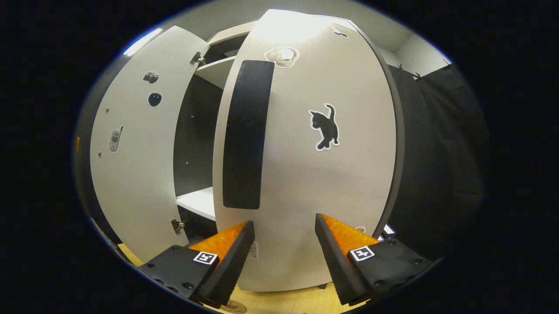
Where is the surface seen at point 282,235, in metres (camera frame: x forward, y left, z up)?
(0.159, -0.004, -0.113)

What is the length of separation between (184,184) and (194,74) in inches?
15.24

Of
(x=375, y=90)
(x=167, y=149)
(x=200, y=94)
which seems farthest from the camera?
(x=200, y=94)

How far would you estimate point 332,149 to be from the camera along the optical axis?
0.505 ft

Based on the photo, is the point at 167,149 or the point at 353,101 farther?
the point at 167,149

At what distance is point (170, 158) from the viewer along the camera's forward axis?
278mm

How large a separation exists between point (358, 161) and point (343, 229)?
0.312 feet

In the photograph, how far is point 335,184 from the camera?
0.16 m

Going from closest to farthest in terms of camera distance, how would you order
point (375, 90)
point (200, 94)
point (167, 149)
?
point (375, 90) < point (167, 149) < point (200, 94)

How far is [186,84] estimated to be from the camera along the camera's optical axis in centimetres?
27.0

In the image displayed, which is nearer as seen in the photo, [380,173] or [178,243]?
[380,173]

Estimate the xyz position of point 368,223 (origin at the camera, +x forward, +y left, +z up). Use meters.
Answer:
(0.161, -0.136, -0.110)

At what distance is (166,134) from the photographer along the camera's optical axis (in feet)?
0.84

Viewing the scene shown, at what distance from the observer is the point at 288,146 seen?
0.15 metres

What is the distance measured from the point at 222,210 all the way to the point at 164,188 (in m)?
0.25

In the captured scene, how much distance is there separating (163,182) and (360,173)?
412 millimetres

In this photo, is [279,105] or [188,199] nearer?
[279,105]

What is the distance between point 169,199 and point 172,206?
0.095 ft

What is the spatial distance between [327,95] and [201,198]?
0.41 m

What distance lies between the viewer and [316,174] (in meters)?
0.16

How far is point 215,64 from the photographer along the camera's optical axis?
10.73 inches

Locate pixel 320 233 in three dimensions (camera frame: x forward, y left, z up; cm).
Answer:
(12.0, -4.1, -8.5)

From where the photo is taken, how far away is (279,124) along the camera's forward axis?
0.15 meters
